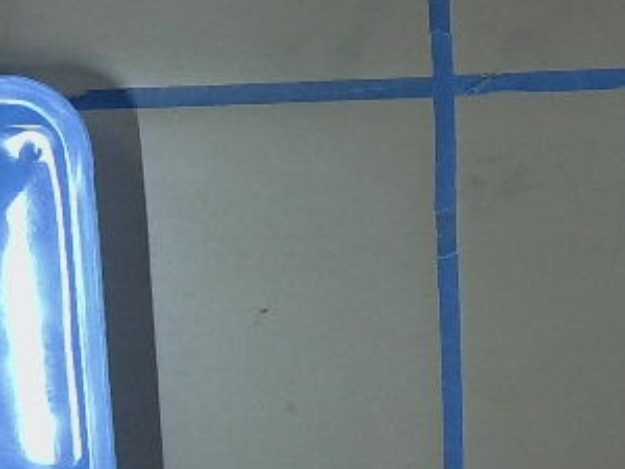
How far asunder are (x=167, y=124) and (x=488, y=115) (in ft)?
0.517

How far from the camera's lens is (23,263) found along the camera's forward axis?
0.507 meters

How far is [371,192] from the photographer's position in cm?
48.0

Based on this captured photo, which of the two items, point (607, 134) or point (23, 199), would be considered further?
point (23, 199)

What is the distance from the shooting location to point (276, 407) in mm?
510

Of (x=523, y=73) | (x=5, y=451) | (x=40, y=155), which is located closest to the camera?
(x=523, y=73)

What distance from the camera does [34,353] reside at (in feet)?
1.696

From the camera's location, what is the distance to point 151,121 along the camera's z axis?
0.486m

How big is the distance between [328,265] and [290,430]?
0.293 ft

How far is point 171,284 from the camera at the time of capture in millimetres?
502

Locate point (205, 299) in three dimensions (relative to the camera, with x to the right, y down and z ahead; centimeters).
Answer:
(-5.4, 3.2, 50.2)

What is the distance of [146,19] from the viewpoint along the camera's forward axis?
0.475 m

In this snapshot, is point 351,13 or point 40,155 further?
point 40,155

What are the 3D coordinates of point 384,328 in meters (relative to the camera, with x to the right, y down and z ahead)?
(0.037, 0.047, 0.494)

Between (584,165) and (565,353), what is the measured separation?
9.7 centimetres

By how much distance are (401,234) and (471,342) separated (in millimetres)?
67

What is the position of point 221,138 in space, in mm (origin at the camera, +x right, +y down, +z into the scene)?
(-44, -47, 483)

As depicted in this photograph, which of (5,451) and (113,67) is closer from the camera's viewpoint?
(113,67)

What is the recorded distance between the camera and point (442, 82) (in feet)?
1.525

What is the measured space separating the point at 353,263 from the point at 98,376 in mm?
133

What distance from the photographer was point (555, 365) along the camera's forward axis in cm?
48.8

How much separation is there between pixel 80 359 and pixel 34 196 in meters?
0.084

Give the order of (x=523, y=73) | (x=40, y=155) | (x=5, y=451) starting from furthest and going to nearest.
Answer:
1. (x=5, y=451)
2. (x=40, y=155)
3. (x=523, y=73)
